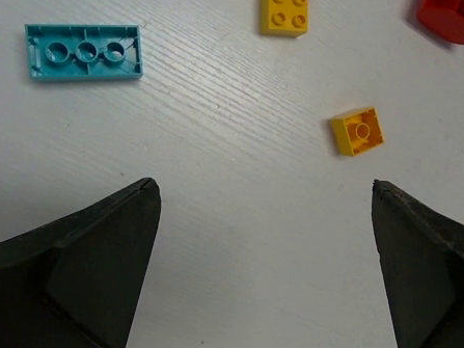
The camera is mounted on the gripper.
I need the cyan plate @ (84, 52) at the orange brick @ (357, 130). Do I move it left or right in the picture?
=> right
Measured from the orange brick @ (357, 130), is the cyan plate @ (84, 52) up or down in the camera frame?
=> up
